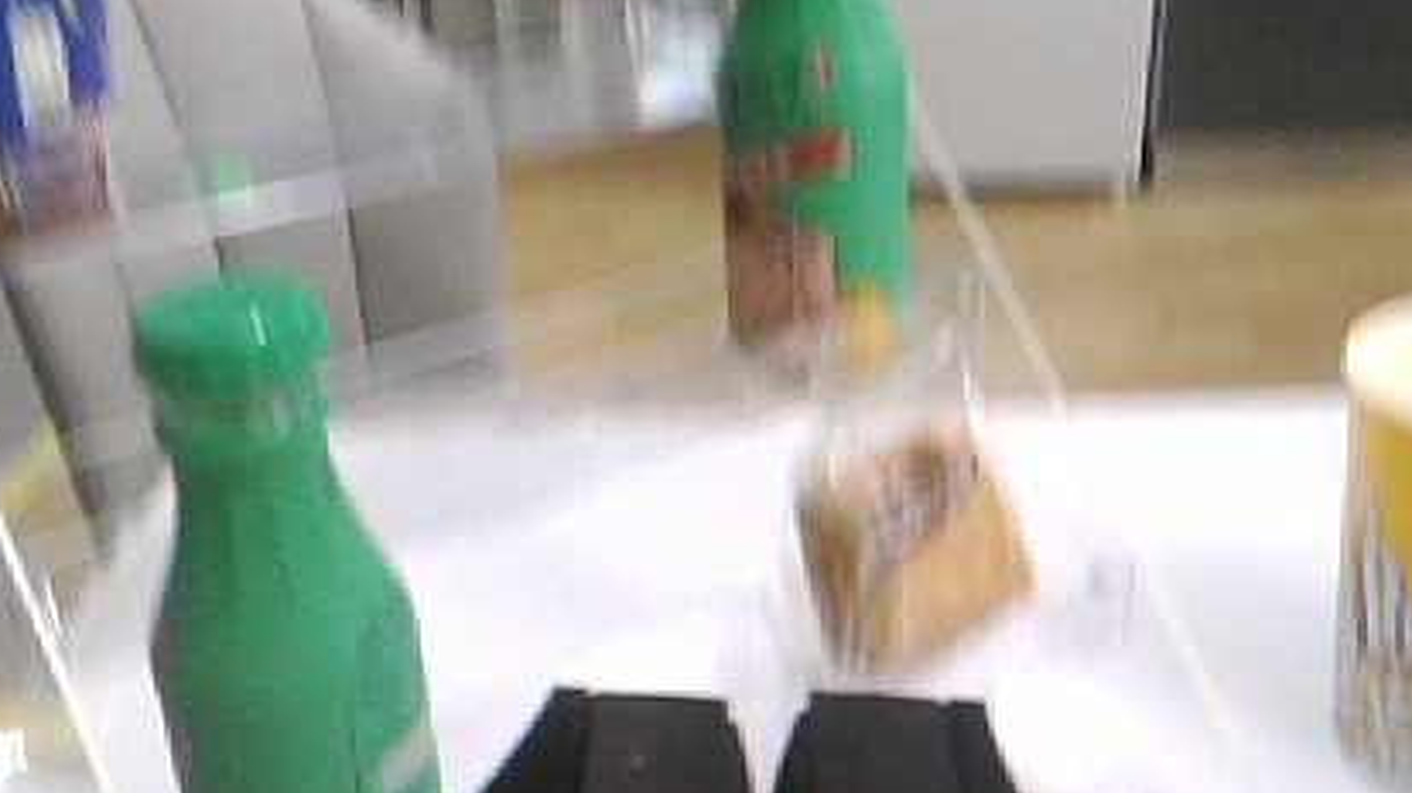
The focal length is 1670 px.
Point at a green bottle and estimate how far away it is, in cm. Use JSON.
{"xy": [282, 647], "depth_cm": 40.0}
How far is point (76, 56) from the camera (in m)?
0.483
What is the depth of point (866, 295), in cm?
57.3
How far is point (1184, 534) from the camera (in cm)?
85.6
